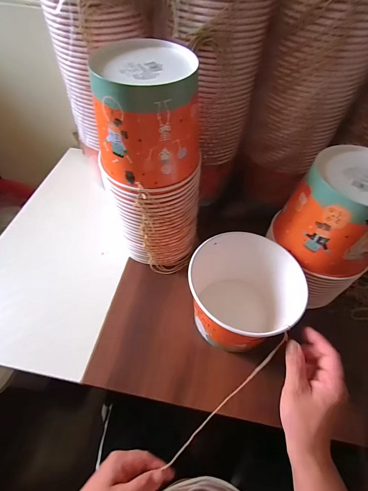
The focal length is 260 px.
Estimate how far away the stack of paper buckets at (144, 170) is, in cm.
43.3
